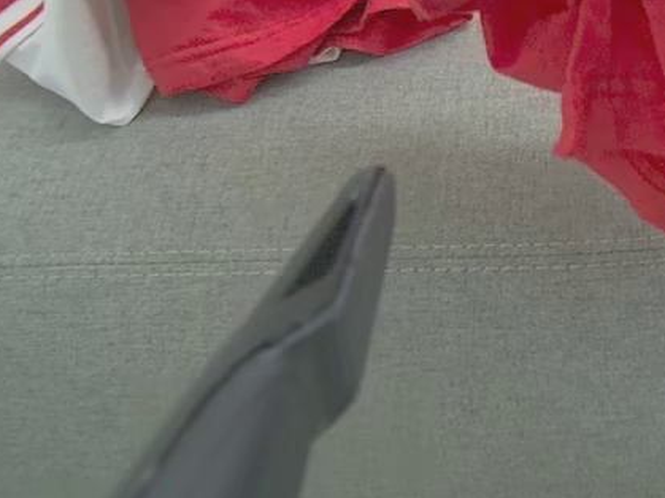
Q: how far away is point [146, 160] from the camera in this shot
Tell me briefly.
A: From where the picture was taken, point [146, 160] is about 13.9 inches away.
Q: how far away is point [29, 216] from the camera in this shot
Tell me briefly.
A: From where the picture was taken, point [29, 216] is about 13.9 inches away.
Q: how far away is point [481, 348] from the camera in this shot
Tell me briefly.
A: From where the picture was taken, point [481, 348] is about 11.6 inches away.
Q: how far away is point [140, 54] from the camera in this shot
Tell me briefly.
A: From where the picture was taken, point [140, 54] is about 14.0 inches away.
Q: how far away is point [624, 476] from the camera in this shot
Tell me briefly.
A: From where the picture was taken, point [624, 476] is about 11.8 inches away.
